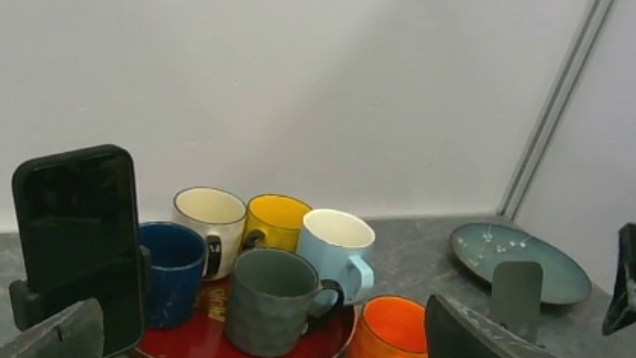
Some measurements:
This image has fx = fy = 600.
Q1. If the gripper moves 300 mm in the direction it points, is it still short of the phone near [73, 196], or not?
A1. no

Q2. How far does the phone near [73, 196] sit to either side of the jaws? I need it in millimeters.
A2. left by 116

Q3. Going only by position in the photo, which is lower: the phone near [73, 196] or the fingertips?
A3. the fingertips

